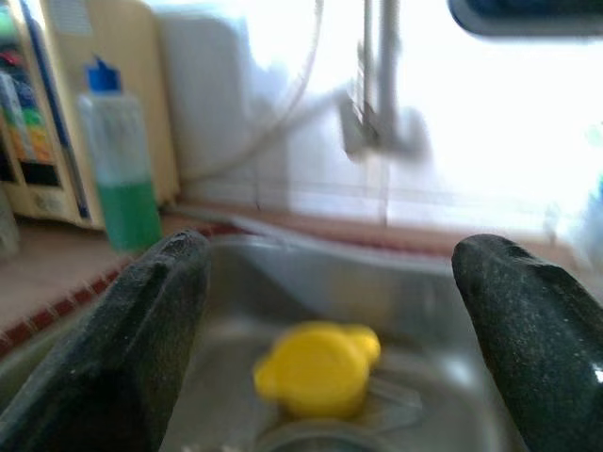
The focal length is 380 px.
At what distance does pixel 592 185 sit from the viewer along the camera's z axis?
0.401 meters

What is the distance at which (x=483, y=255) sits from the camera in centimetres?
8.6

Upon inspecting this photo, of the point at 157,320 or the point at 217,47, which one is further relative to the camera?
the point at 217,47

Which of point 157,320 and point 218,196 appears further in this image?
point 218,196

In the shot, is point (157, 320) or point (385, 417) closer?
point (157, 320)

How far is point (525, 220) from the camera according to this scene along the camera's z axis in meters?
0.435

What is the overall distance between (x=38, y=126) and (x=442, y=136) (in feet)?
1.502

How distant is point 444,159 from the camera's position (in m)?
0.447

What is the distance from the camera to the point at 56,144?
1.380 feet

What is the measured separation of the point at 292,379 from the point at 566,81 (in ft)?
1.361

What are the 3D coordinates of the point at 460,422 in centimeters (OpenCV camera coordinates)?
(15.9, 20.1, 37.7)

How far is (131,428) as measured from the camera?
0.200 feet

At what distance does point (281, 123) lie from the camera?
50.4cm

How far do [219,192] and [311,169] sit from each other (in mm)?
155

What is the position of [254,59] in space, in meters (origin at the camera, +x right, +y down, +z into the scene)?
(-0.059, -0.209, 0.489)

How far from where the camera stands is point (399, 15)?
411mm

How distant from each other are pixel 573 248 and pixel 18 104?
0.624 metres
